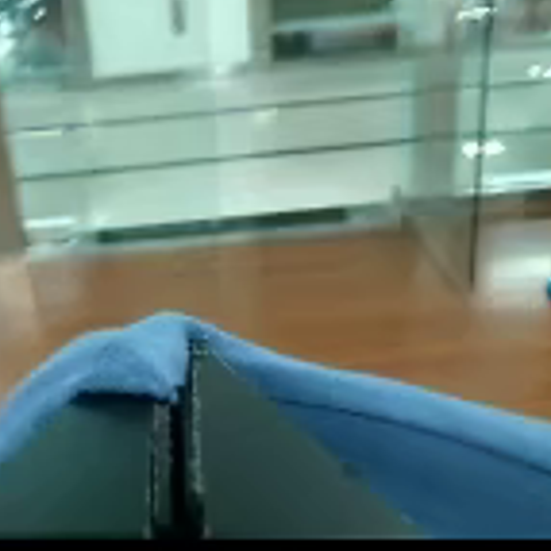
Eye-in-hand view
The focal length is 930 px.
### Report the depth value at the point at (236,5).
a. 1.4 meters
b. 0.7 meters
a

### Report the depth value at the point at (28,163).
a. 3.1 meters
b. 1.5 meters
c. 0.7 meters
d. 0.3 meters
b

### Report the depth value at the point at (152,28).
a. 0.7 meters
b. 1.4 meters
b

### Report the depth value at the point at (152,175).
a. 1.5 meters
b. 0.8 meters
c. 0.5 meters
d. 0.2 meters
a

### Report the depth value at the point at (525,283).
a. 1.4 meters
b. 0.7 meters
a

### Report the depth value at the point at (48,236).
a. 1.0 meters
b. 1.6 meters
c. 2.4 meters
b

